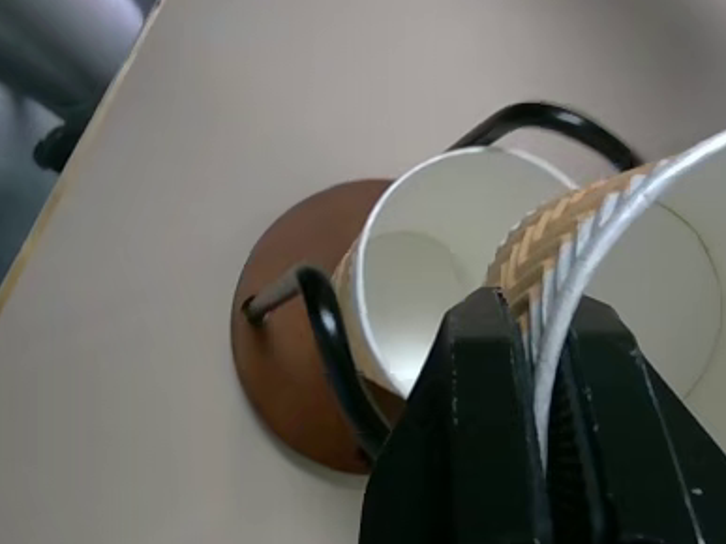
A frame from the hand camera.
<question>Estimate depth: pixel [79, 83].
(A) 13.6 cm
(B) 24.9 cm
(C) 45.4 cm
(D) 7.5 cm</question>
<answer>(C) 45.4 cm</answer>
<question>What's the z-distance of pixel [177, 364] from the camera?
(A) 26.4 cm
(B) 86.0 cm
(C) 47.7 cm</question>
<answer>(A) 26.4 cm</answer>
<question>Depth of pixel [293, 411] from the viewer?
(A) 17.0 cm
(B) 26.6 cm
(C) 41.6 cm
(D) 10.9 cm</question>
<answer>(B) 26.6 cm</answer>
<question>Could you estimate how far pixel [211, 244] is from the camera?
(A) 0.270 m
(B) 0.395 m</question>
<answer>(A) 0.270 m</answer>
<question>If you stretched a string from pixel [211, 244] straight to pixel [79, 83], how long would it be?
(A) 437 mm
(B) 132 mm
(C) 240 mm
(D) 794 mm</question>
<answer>(C) 240 mm</answer>
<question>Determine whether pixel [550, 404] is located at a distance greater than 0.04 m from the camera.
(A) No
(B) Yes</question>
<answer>(B) Yes</answer>
